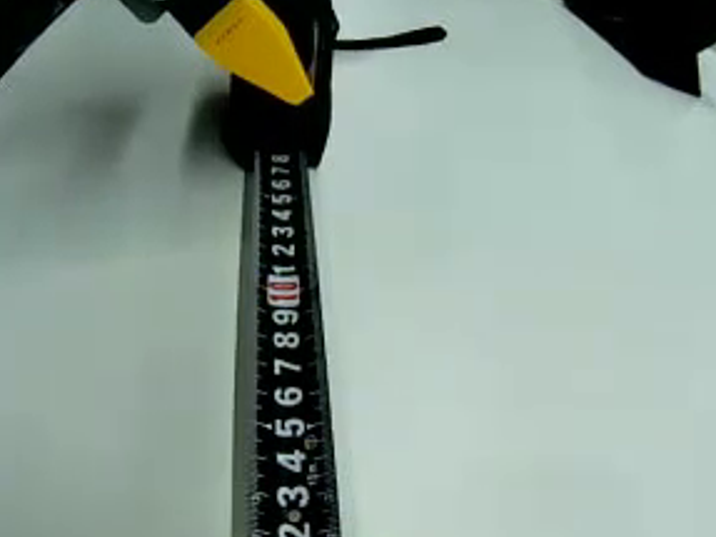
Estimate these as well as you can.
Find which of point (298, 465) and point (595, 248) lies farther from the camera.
point (595, 248)
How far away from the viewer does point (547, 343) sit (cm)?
18.6
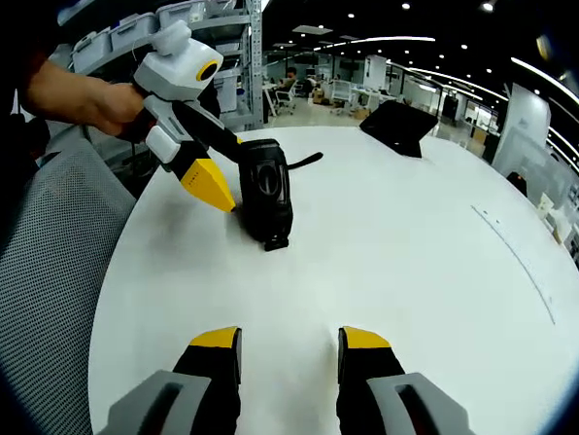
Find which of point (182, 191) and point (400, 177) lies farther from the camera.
point (400, 177)
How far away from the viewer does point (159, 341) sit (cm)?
11.5
